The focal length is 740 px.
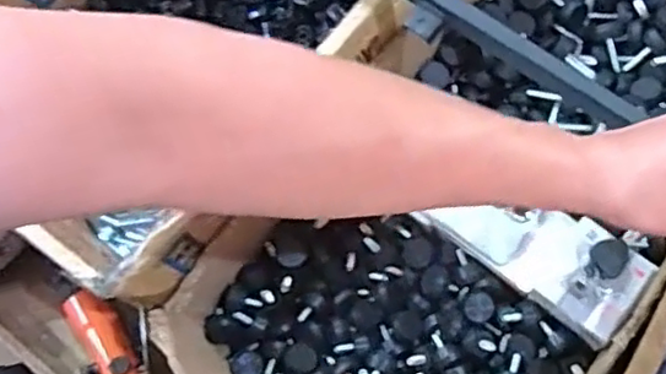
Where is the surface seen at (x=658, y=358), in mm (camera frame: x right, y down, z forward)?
(244, 131, 521)

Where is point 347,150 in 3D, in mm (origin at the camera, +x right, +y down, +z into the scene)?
(9, -19, 389)

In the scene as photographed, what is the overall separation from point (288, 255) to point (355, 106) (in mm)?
372

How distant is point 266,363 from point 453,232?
0.211m

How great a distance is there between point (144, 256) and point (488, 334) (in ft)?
0.978

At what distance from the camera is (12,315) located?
0.870m

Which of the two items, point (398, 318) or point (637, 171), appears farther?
point (398, 318)

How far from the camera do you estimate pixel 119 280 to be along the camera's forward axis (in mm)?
633

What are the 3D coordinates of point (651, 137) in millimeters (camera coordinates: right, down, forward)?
(192, -30, 422)

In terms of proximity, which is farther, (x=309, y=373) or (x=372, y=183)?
(x=309, y=373)

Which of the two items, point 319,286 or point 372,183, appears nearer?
point 372,183

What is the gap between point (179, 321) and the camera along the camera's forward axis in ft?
2.257

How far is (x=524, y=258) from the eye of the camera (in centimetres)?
66.8

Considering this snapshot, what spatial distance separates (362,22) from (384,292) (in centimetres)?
25.3

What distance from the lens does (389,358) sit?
27.30 inches

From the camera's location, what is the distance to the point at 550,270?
65.5 cm

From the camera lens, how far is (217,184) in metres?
0.388

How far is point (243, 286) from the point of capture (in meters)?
0.733

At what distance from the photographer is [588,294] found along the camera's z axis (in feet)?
1.972

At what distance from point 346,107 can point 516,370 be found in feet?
1.221

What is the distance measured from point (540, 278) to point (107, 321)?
446 mm
